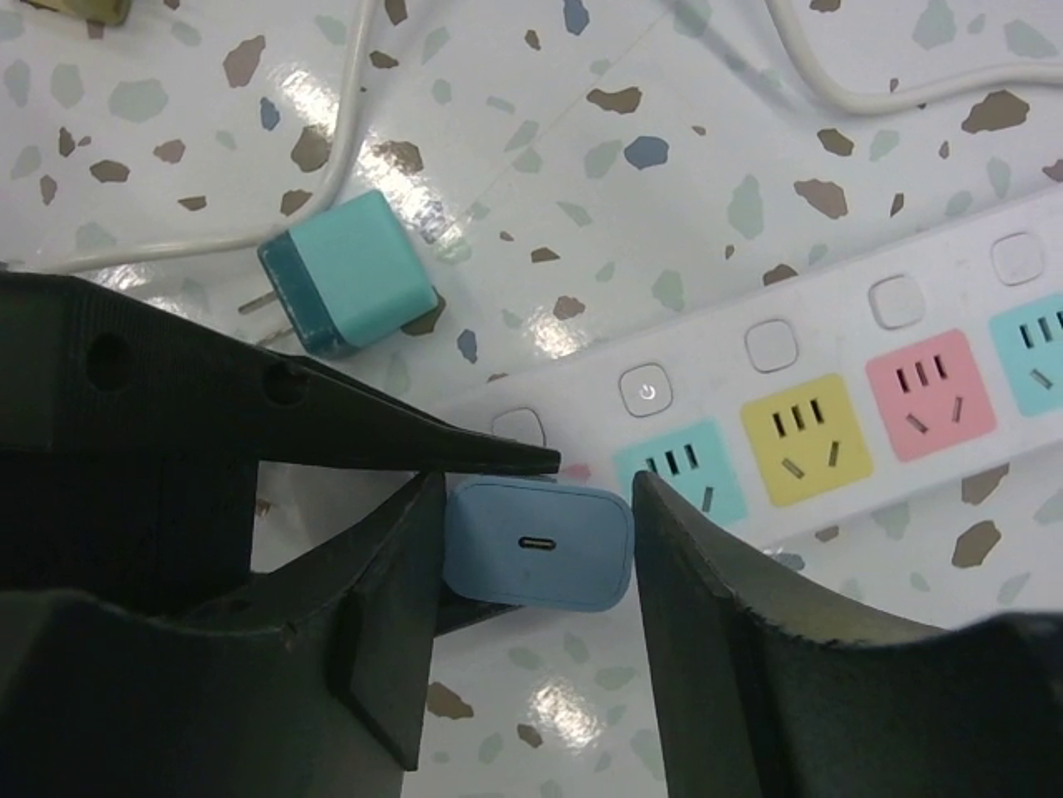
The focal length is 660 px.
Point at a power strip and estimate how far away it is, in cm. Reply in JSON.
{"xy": [887, 374], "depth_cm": 20.3}
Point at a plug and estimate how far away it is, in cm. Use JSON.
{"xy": [349, 278], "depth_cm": 20.6}
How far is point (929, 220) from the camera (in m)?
0.234
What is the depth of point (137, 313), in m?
0.091
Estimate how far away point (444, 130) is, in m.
0.233
